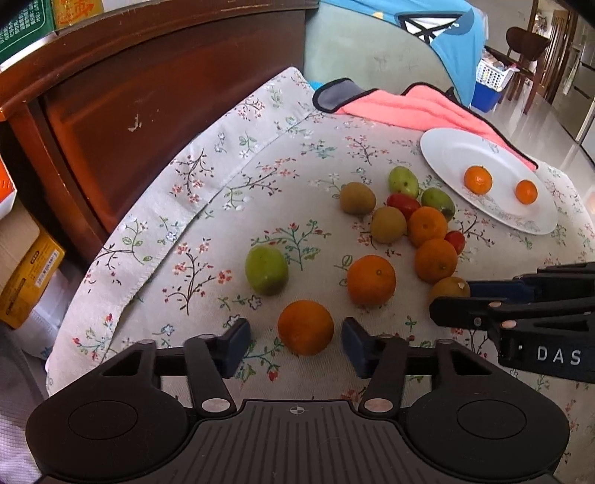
- dist the yellowish fruit located at (x=389, y=224) to the orange located at (x=304, y=325): 10 cm
- object width the green fruit located at (x=267, y=271): 3 cm
- the orange located at (x=304, y=325) physical width: 3 cm
- the white plate located at (x=449, y=150) to the green fruit located at (x=267, y=271) straight line: 29 cm
